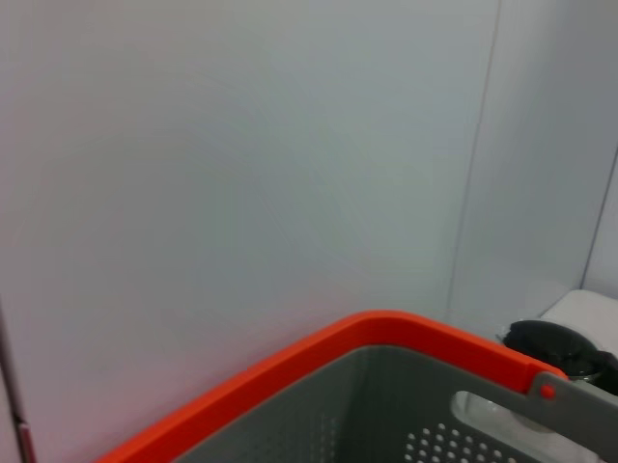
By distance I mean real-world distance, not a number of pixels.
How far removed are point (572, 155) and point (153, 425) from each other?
0.556m

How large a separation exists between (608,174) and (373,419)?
55.6 centimetres

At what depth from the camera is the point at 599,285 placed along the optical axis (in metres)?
0.858

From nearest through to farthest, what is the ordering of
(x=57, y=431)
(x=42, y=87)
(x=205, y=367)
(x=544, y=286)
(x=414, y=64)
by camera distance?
1. (x=42, y=87)
2. (x=57, y=431)
3. (x=205, y=367)
4. (x=414, y=64)
5. (x=544, y=286)

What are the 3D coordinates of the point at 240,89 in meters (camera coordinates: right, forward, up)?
(-0.032, 0.303, 0.075)

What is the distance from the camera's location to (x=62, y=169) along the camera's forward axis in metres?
0.250

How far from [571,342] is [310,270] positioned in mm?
271

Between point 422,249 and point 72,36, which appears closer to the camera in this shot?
point 72,36

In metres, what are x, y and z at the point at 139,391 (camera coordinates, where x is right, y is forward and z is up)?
(-0.088, 0.322, -0.085)

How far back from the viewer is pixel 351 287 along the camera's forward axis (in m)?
0.440

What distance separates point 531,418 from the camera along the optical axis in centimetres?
37.3

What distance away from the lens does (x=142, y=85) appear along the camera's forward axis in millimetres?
263

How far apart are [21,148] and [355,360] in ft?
0.855

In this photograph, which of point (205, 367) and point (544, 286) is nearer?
point (205, 367)

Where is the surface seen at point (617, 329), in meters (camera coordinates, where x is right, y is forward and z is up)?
(0.399, 0.753, -0.119)

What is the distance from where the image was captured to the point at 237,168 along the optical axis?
1.048ft

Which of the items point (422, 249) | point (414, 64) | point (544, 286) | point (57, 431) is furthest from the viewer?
point (544, 286)

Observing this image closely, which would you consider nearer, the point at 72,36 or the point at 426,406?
the point at 72,36

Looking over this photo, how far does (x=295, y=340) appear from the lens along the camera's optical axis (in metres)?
0.408

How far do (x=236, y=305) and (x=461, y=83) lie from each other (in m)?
0.249

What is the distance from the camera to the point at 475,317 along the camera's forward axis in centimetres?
63.1

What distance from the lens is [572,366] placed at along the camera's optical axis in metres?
0.500

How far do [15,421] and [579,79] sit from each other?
23.52 inches
